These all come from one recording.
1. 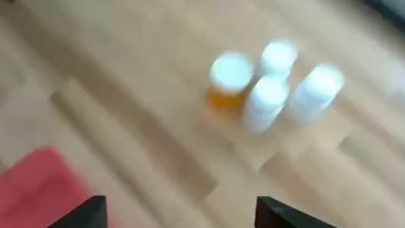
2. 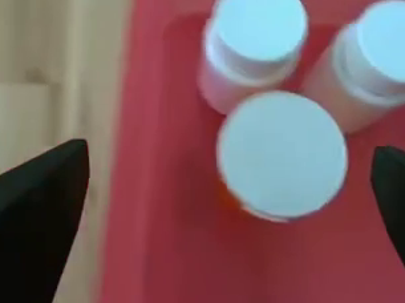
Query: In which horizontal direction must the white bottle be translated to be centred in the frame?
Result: Left.
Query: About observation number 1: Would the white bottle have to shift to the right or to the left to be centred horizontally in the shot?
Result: Left.
